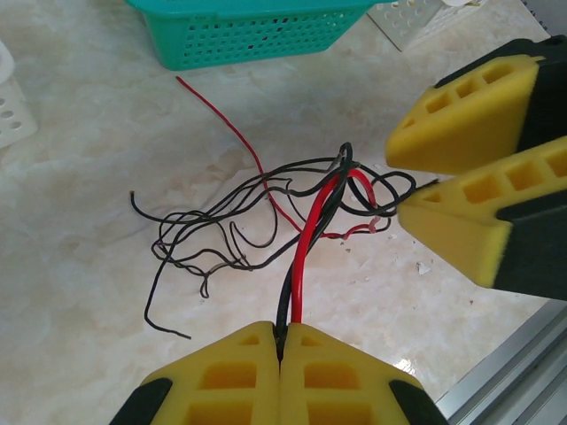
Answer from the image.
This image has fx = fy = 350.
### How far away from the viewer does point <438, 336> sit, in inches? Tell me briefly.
Judging by eye, point <438, 336> is 12.8 inches from the camera.

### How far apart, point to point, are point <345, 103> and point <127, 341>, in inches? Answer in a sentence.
The real-world distance between point <345, 103> and point <127, 341> is approximately 12.6 inches.

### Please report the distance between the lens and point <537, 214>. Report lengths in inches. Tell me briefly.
Measured from the camera, point <537, 214> is 3.7 inches away.

